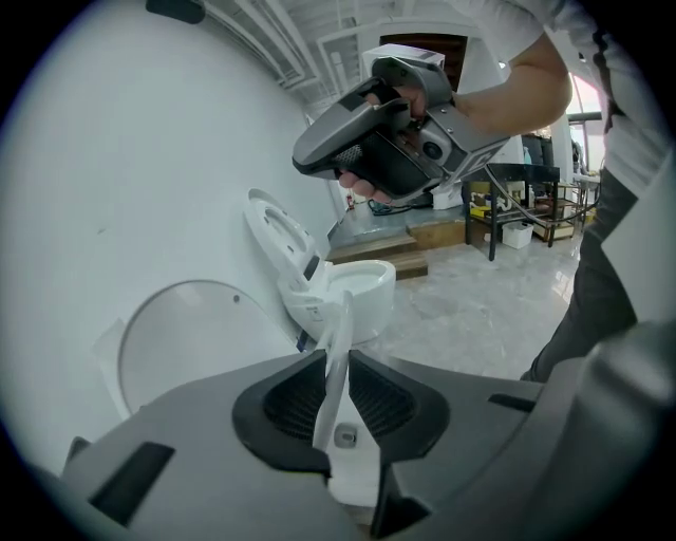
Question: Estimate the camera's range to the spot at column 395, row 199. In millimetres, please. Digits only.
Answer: 138

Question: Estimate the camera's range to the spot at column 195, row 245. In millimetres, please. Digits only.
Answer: 485

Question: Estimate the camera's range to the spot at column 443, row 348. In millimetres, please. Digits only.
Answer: 735

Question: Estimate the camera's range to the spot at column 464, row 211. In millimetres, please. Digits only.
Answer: 1719

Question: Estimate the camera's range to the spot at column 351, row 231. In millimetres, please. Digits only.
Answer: 2342

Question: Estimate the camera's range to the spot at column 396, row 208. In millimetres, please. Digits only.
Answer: 2785

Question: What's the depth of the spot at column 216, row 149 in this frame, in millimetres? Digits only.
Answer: 571

